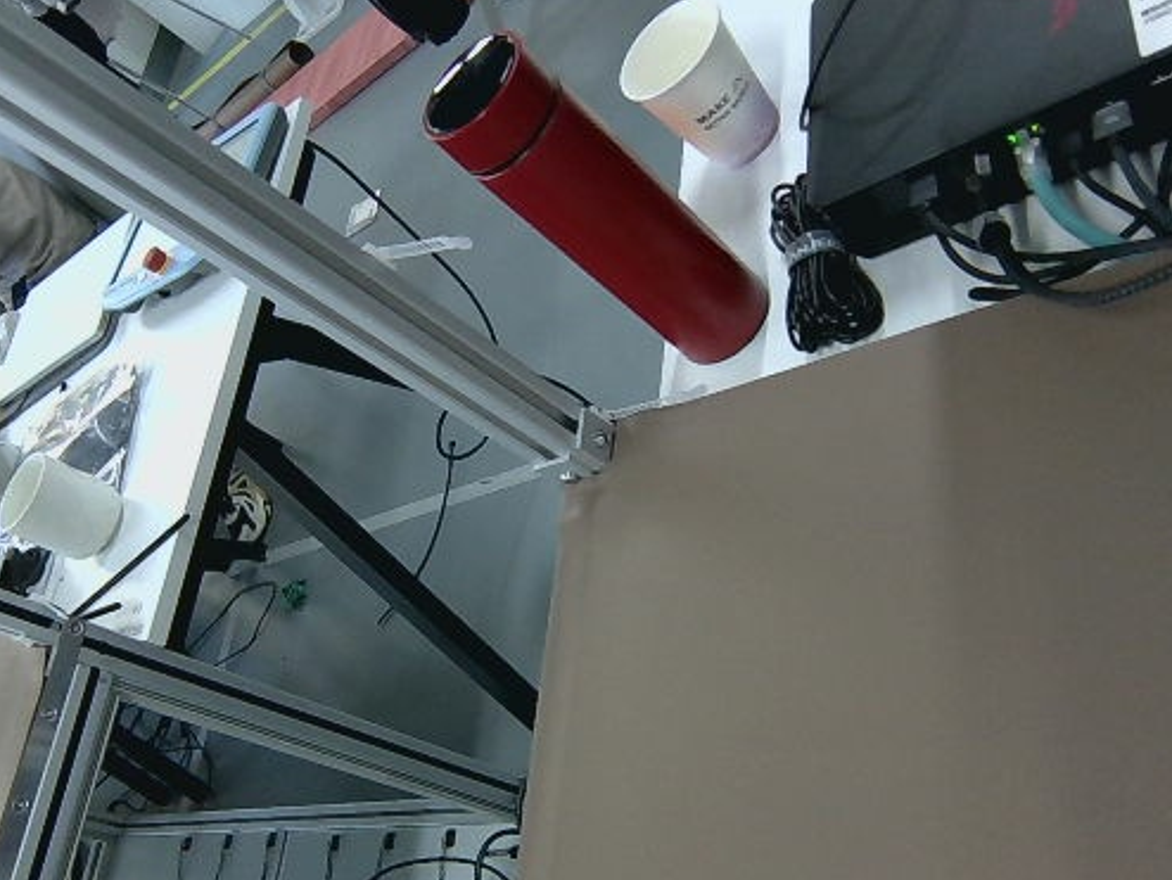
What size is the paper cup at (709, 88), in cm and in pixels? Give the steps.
True size ≈ 10.6 cm
Edges: (647, 26), (766, 145)
Size in the image = √((766 − 647)² + (145 − 26)²) = 168 px
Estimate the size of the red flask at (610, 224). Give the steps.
True size ≈ 22.9 cm
Edges: (452, 65), (737, 353)
Size in the image = √((737 − 452)² + (353 − 65)²) = 405 px
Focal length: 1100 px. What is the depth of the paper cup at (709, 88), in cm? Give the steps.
Distance = focal length × true size ÷ size in the image = 1100 × 10.6 ÷ 168 = 69.4 cm
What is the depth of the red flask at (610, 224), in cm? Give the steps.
Distance = focal length × true size ÷ size in the image = 1100 × 22.9 ÷ 405 = 62.2 cm
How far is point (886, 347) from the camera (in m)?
0.507
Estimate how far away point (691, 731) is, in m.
0.495
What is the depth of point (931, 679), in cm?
42.3
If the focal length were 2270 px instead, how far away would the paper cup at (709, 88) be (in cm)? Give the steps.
Distance = focal length × true size ÷ size in the image = 2270 × 10.6 ÷ 168 = 143.2 cm
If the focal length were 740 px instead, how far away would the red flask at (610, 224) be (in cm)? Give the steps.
Distance = focal length × true size ÷ size in the image = 740 × 22.9 ÷ 405 = 41.8 cm
